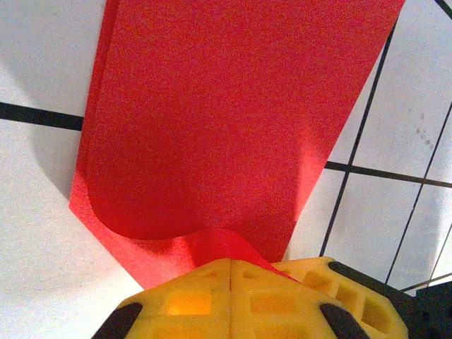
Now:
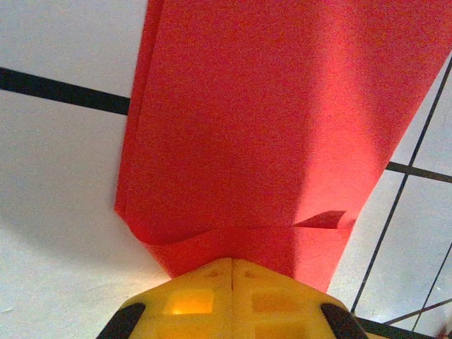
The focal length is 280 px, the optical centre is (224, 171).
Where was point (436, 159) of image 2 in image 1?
[373, 158]
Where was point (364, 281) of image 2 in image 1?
hidden
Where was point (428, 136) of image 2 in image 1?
[363, 137]
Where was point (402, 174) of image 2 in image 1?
[342, 172]
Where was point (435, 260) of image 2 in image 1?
[386, 249]
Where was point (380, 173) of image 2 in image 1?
[318, 172]
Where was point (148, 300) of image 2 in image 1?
on the gripper
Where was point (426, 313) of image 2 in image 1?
hidden
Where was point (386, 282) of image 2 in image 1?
hidden
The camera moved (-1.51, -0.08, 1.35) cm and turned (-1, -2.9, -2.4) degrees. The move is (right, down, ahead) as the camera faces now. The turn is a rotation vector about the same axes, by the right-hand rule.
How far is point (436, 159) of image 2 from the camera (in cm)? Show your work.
In image 1: (373, 158)
Lens distortion: small
With the camera's turn undone = (373, 158) rotated by (1, 2.9, 2.4) degrees = (392, 159)
Disparity in x = 392 − 436 = -44 px
Pixels from centre = 392 − 224 = 168 px
Depth = (focal length × move right − pixels from centre × move ahead) / disparity = (280 × (-1.51) − 168 × 1.35) / (-44) = (-422.8 − 226.8) / (-44) = -649.6 / (-44) = 14.8 cm
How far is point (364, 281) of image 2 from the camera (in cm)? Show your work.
In image 1: hidden, so can't triangulate
Depth by eye ≈ 14.8 cm
